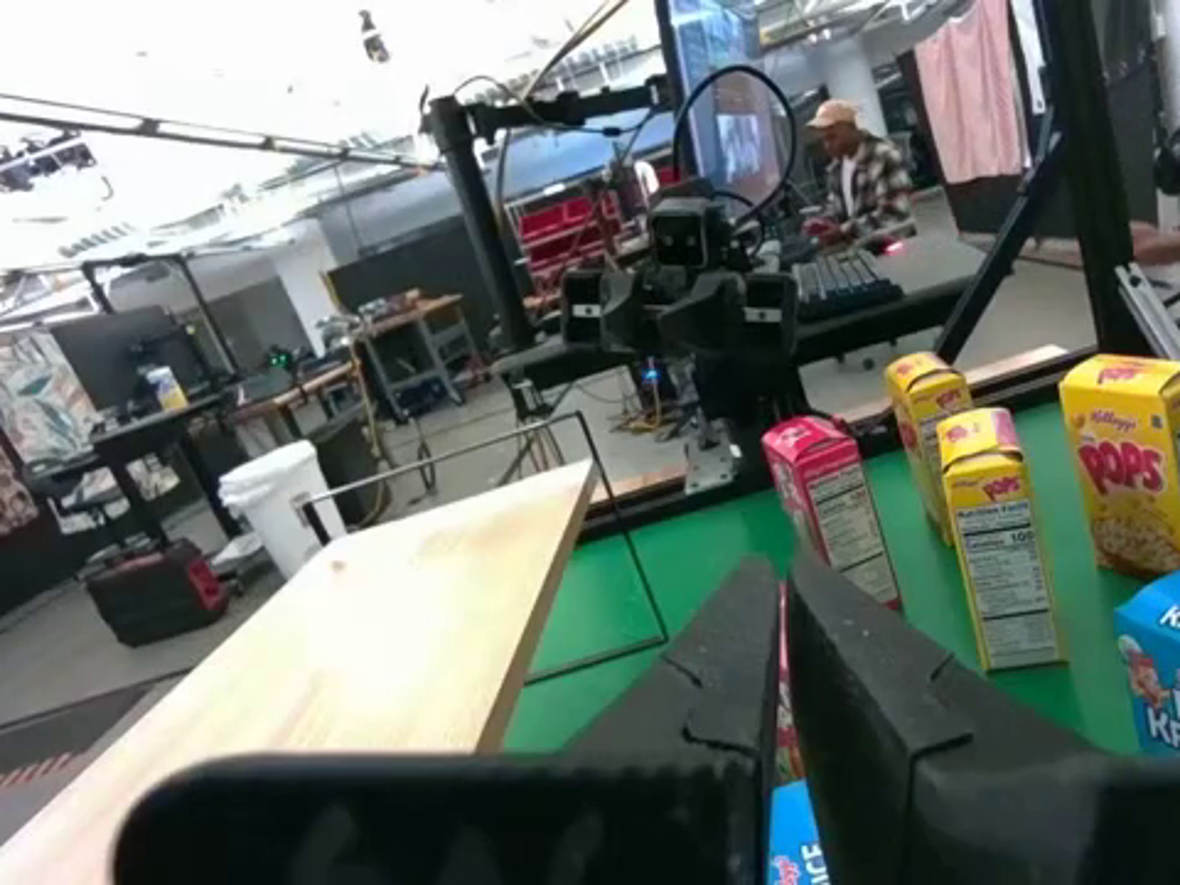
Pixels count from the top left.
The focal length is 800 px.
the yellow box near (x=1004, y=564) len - 14 cm
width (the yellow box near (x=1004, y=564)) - 4 cm
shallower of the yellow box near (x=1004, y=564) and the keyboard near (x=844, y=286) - The yellow box
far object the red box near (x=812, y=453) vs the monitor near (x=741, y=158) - The monitor
